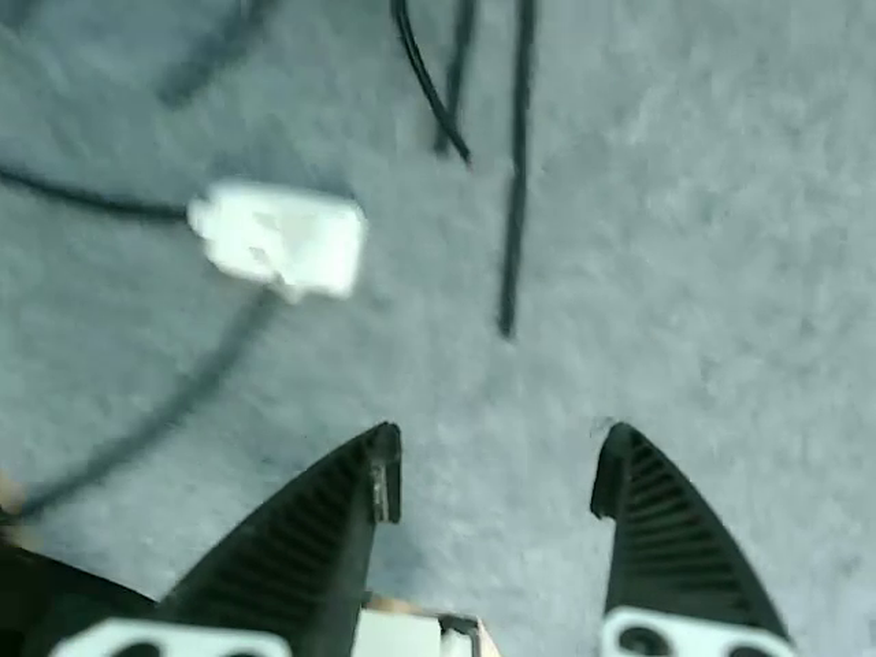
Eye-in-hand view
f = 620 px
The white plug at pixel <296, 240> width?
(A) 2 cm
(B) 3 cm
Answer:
(B)
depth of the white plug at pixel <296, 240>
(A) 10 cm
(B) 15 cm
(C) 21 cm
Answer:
(C)
